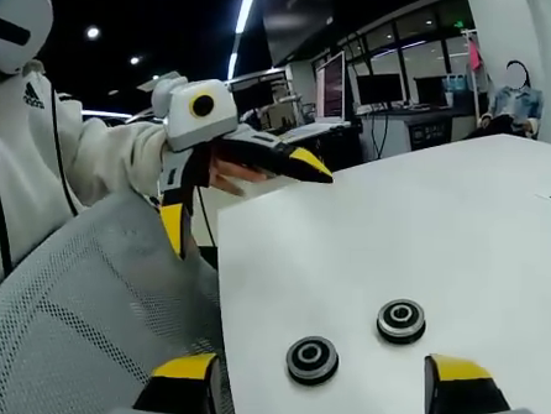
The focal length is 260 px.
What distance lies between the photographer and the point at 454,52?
98.56 inches

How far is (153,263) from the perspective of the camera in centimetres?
29.4

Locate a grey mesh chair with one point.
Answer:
(80, 340)

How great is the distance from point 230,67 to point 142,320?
5609 millimetres

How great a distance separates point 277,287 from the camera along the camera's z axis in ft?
1.010

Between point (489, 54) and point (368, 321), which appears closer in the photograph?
point (368, 321)

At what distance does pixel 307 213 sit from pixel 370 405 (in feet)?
1.234

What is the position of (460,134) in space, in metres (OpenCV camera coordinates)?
(1.663, -0.734, 1.916)

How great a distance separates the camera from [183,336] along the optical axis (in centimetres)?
25.0

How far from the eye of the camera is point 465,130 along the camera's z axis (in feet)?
6.212

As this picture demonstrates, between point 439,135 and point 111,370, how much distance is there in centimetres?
249.6

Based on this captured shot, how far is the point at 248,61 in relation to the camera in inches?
191.02

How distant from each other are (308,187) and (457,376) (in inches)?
23.13

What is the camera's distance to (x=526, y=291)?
0.160 m

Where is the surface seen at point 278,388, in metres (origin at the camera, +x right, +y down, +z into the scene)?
(-0.003, 0.147, 0.177)

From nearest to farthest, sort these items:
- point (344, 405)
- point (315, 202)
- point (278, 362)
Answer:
point (344, 405), point (278, 362), point (315, 202)

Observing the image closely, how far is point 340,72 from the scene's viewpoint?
0.745 m

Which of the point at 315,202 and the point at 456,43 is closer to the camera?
the point at 315,202
